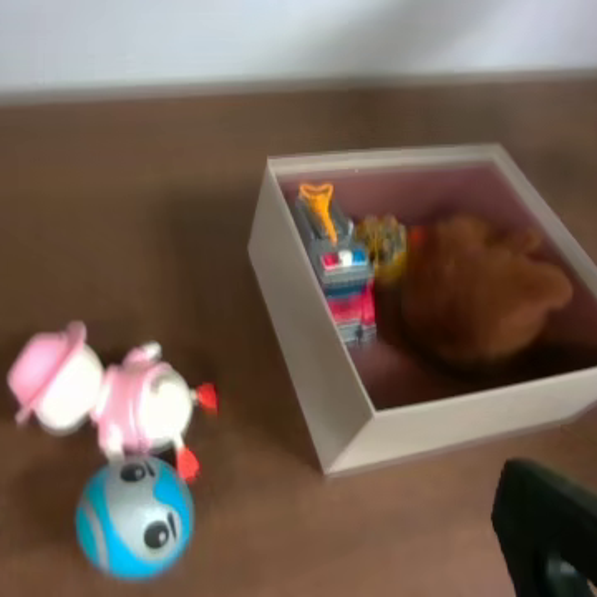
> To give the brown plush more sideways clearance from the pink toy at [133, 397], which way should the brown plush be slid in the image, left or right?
right
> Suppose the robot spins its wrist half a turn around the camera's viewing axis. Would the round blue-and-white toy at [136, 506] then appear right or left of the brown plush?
right
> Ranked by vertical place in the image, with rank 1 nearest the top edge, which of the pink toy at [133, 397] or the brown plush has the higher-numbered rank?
the pink toy
